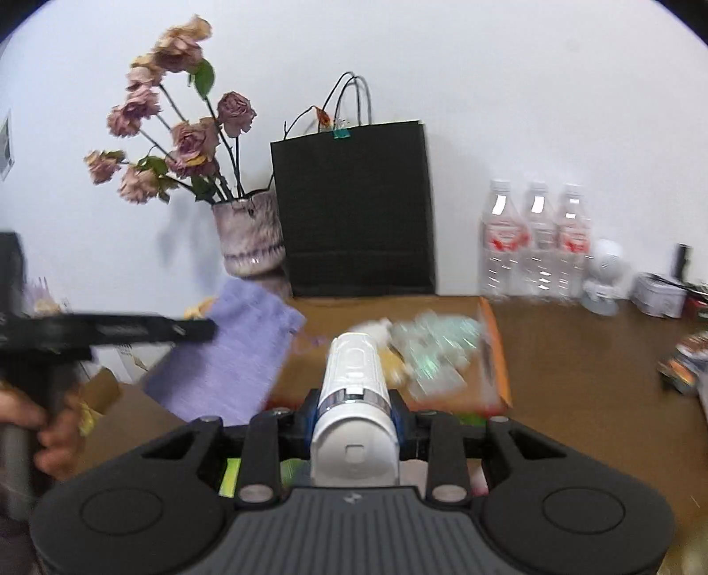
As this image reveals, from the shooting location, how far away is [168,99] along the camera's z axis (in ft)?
1.768

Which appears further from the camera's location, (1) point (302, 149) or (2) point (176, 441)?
(1) point (302, 149)

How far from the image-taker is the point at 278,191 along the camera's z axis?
513 millimetres

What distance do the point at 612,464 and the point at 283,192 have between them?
23.44 inches

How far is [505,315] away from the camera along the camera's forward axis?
1.737ft

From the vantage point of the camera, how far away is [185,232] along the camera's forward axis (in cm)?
74.5

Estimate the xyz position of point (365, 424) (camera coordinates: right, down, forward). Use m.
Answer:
(0.004, 0.030, 0.090)

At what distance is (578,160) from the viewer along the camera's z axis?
1.401ft

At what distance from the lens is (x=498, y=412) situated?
0.264 m

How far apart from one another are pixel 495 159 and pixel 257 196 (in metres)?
0.424

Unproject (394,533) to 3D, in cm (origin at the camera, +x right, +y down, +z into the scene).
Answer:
(0.7, 3.5, 4.6)

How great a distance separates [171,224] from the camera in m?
0.745

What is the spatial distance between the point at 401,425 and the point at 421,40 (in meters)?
0.597

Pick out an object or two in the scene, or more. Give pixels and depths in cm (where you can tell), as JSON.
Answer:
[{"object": "box", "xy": [498, 353], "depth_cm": 33.0}, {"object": "black paper bag", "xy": [354, 208], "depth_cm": 49.1}, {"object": "mint-green packet", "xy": [437, 353], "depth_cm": 39.2}, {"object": "white cylindrical bottle", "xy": [352, 397]}]

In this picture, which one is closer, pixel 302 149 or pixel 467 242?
pixel 302 149

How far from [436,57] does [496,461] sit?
23.41 inches

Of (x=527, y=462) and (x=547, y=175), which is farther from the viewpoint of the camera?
(x=547, y=175)

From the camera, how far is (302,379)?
1.357ft
